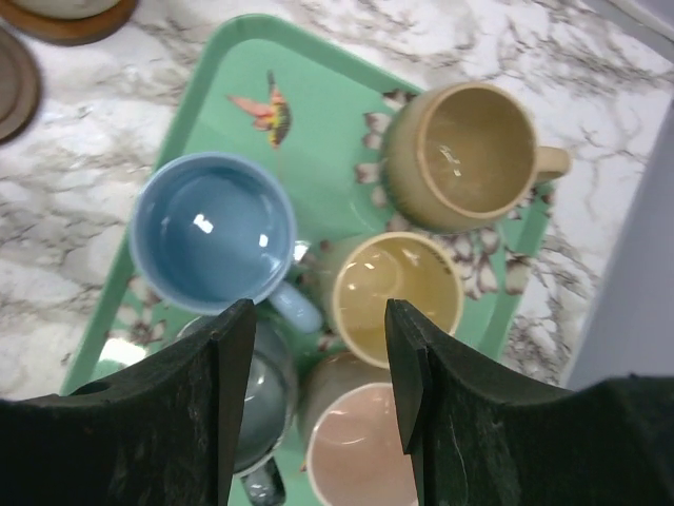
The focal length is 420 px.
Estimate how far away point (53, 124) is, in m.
0.290
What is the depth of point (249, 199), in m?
0.309
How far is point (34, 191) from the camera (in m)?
0.289
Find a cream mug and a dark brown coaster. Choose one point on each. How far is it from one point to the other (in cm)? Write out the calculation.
Cream mug: at (464, 157), depth ≈ 32.9 cm
Dark brown coaster: at (61, 32), depth ≈ 28.0 cm
Gap in the image plane ≈ 29.9 cm
Depth gap = 32.9 − 28.0 = 4.9 cm
Distance = √(gap in the image plane² + depth gap²) = √(29.9² + 4.9²) = 30.3 cm
